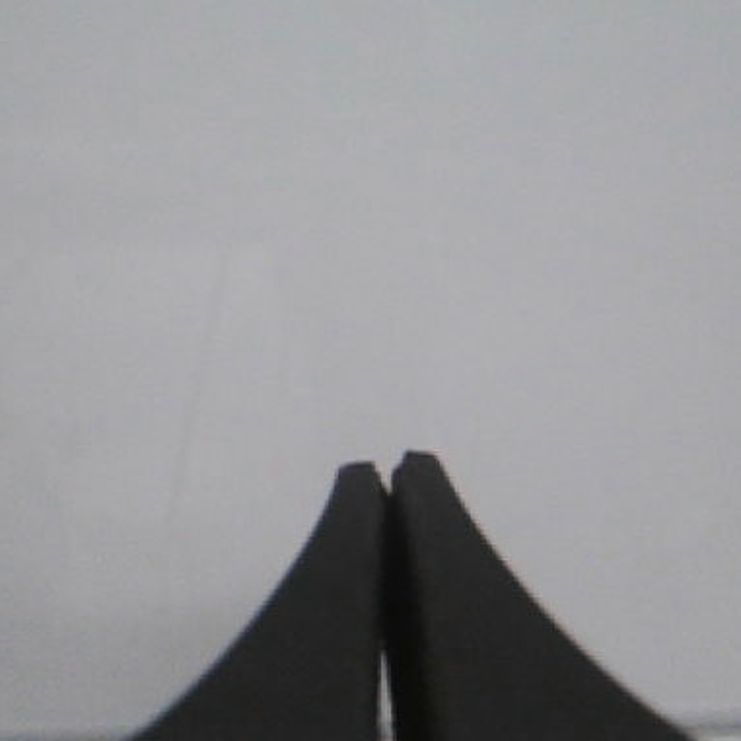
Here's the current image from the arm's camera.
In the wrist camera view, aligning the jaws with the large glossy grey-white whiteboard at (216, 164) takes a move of 0.05 meters left and 0.00 meters up.
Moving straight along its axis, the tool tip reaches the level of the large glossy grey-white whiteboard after 0.17 meters.
